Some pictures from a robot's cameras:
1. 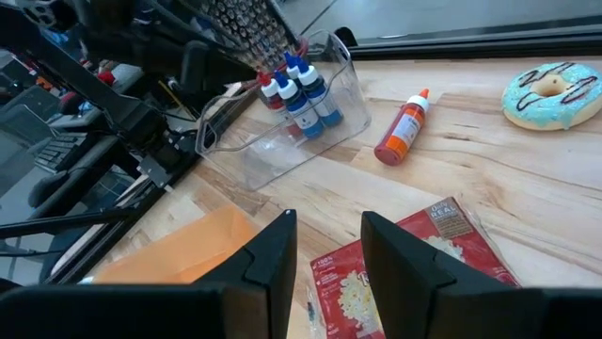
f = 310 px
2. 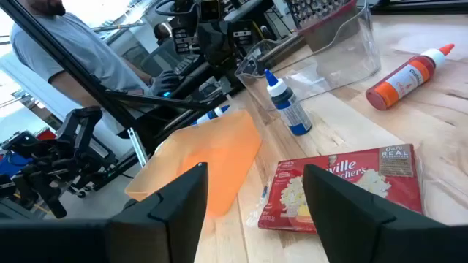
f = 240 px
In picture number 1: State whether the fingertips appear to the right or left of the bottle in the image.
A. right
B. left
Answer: B
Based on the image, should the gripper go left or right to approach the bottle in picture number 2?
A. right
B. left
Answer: A
